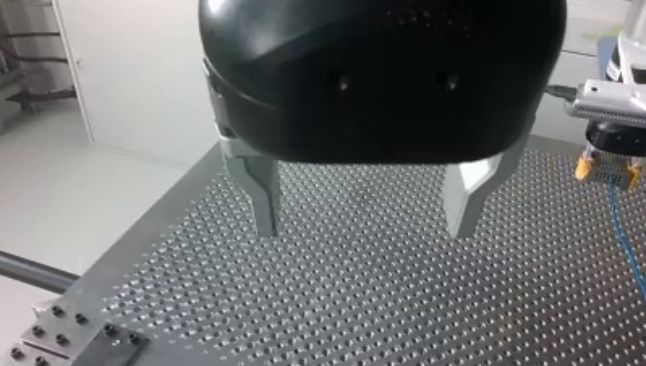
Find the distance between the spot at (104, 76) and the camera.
About 193.7cm
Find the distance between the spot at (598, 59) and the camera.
About 124.3cm
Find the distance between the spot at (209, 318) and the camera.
About 56.0cm
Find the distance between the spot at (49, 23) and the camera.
About 216.2cm
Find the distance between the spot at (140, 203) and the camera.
About 191.3cm
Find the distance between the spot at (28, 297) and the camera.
About 157.4cm
